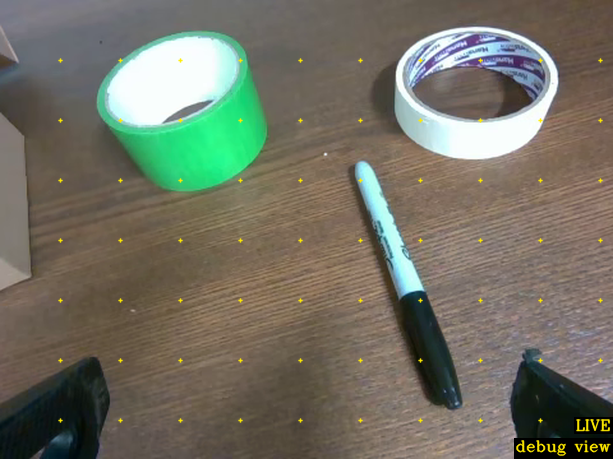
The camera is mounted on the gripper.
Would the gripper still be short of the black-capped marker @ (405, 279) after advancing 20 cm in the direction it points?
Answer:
No.
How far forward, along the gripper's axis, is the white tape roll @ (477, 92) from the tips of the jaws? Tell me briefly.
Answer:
About 20.8 cm along the axis.
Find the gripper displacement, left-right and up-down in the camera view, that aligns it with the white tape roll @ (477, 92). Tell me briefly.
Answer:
10.6 cm to the right and 4.0 cm up, roughly.
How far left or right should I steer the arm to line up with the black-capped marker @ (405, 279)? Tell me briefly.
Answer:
4.4 cm to the right, more or less.
